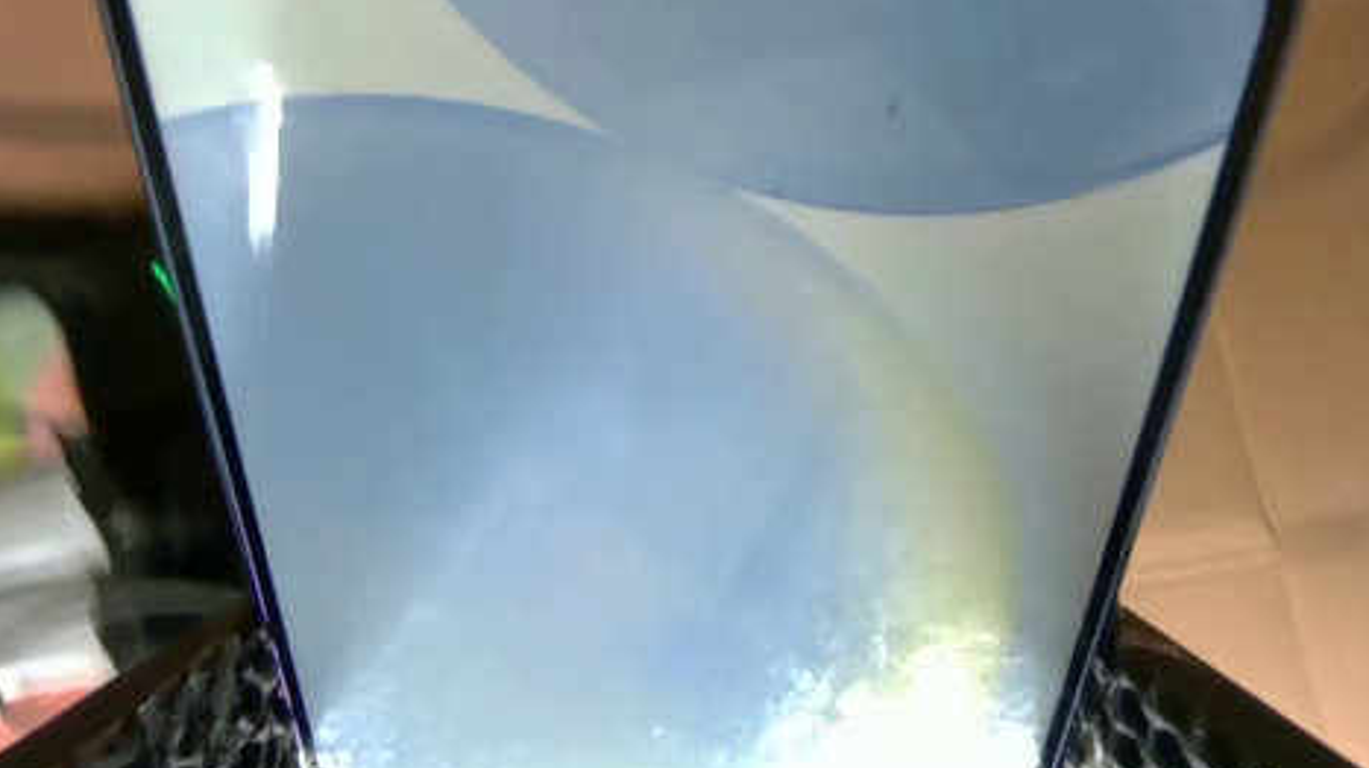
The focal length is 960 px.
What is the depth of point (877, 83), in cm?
6.0
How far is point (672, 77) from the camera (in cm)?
6.0
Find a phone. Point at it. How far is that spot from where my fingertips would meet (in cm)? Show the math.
Where the fingertips would meet: at (687, 644), depth ≈ 9.5 cm
Phone: at (699, 153), depth ≈ 6.3 cm
Forward = object depth − fingertip depth = 6.3 − 9.5 = -3.2 cm
Right of the fingertips ≈ 0.1 cm
Down from the fingertips ≈ -4.4 cm
Straight-line distance = √(forward² + right² + down²) = √((-3.2)² + 0.1² + (-4.4)²) = 5.4 cm
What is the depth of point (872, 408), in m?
0.072
